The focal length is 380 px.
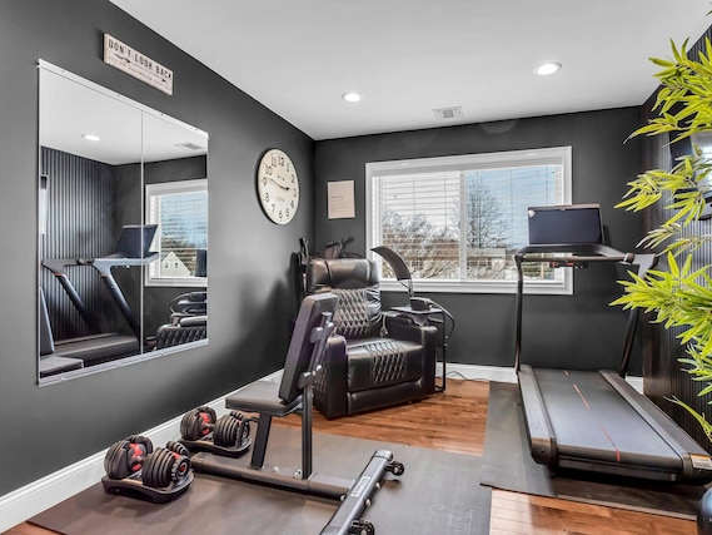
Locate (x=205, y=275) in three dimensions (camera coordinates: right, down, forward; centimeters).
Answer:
(-110, 5, 287)

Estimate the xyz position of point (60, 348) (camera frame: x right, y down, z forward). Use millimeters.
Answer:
(-1462, 403, 1971)

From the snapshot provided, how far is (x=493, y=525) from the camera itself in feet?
5.54

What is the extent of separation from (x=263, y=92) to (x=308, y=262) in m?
1.52

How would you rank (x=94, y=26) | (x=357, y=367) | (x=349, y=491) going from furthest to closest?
1. (x=357, y=367)
2. (x=94, y=26)
3. (x=349, y=491)

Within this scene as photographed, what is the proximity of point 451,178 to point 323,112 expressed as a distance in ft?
4.85

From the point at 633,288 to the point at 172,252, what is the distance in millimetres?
2549

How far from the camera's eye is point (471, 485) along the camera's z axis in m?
1.99

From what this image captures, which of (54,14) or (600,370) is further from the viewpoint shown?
(600,370)

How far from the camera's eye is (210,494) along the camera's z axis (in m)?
1.97

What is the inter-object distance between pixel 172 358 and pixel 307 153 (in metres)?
2.69

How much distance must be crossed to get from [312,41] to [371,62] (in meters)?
0.46

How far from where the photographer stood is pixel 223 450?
2.31 metres

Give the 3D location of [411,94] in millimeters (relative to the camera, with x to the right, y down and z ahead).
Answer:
(478, -1486, 3291)

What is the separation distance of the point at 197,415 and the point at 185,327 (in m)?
0.62

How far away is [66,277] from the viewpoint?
2.02m

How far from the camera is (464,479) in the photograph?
205 cm

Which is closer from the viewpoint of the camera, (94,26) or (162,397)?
(94,26)

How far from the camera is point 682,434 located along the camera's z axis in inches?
81.9

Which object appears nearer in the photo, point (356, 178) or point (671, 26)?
point (671, 26)

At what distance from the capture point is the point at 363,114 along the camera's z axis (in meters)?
3.75

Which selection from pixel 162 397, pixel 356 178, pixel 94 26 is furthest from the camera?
pixel 356 178

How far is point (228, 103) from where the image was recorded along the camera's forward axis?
313 centimetres
